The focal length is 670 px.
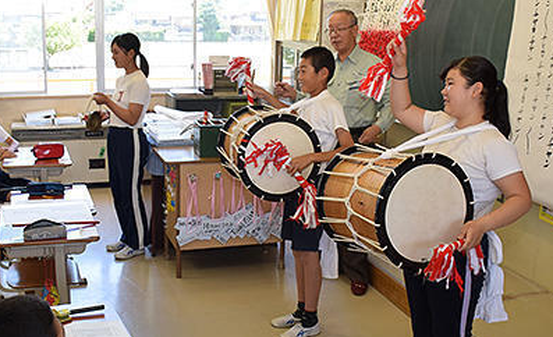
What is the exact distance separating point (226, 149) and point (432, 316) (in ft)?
5.65

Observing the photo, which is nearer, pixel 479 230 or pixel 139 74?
pixel 479 230

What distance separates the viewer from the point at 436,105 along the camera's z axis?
4140mm

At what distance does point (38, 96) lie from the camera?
6794 mm

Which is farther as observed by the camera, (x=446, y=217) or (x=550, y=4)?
(x=550, y=4)

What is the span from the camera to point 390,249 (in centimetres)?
265

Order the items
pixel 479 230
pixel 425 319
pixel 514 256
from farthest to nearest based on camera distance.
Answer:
pixel 514 256 → pixel 425 319 → pixel 479 230

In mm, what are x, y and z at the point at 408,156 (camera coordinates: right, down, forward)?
(522, -46, 2664)

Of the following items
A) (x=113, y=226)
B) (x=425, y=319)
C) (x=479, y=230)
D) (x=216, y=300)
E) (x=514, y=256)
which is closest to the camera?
(x=479, y=230)

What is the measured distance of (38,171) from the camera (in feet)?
15.7

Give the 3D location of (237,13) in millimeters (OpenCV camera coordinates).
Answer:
(-436, -1718, 7451)

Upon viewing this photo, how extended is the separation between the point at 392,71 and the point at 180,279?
8.10 ft

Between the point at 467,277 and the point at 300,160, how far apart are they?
1110 millimetres

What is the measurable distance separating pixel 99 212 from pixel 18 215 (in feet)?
8.69

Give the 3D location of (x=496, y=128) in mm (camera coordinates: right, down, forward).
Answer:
(859, -154, 2653)

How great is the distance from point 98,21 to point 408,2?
4966mm

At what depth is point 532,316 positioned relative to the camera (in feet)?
11.1

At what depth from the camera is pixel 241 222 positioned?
189 inches

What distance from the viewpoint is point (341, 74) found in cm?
420

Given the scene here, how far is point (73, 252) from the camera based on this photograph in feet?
10.9

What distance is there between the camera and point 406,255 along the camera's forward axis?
265 cm

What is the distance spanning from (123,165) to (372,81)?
258cm

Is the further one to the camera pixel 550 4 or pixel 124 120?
pixel 124 120
